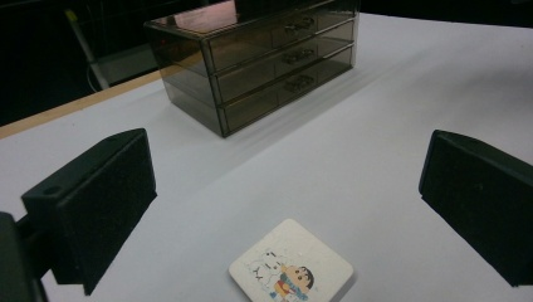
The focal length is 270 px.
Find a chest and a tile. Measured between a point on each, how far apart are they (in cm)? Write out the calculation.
Chest: at (264, 57), depth ≈ 28.3 cm
Tile: at (291, 269), depth ≈ 16.7 cm
Difference in the image plane ≈ 17.1 cm
Depth difference = 28.3 - 16.7 = 11.6 cm
Straight-line distance = √(difference in the image plane² + depth difference²) = √(17.1² + 11.6²) = 20.7 cm
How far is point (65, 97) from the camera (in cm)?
142.9
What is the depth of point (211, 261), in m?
0.183
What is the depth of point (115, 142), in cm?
7.7
